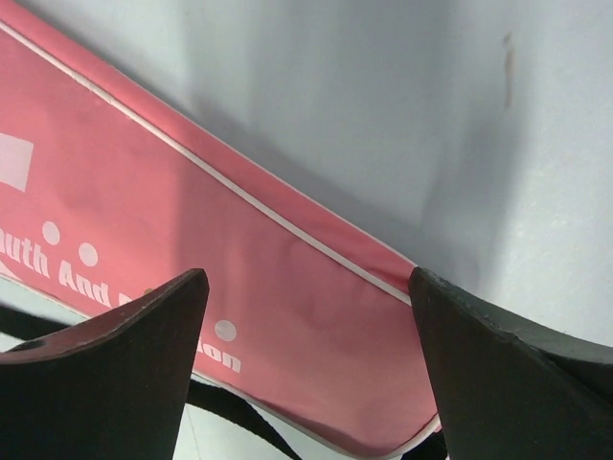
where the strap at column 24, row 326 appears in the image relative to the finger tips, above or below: below
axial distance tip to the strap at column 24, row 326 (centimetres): 3.8
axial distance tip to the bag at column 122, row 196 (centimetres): 4.2
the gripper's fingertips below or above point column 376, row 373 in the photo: above
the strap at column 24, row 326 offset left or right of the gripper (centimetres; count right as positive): -21.7
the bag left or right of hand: left
